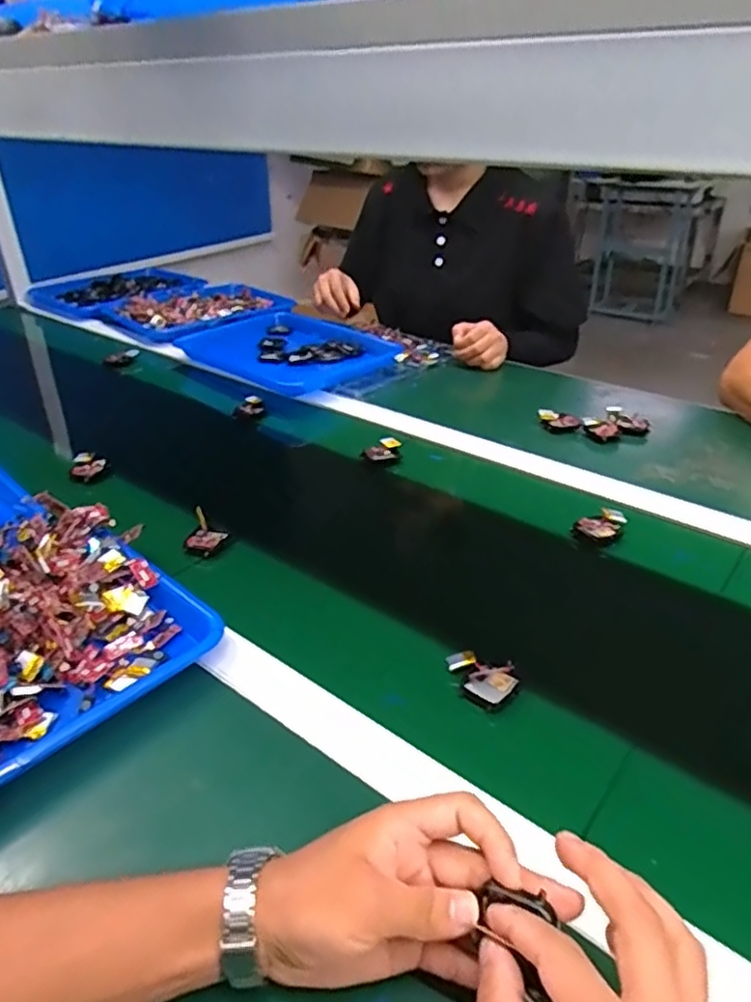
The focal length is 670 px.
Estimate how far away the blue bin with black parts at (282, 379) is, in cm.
113.3
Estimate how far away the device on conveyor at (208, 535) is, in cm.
67.3
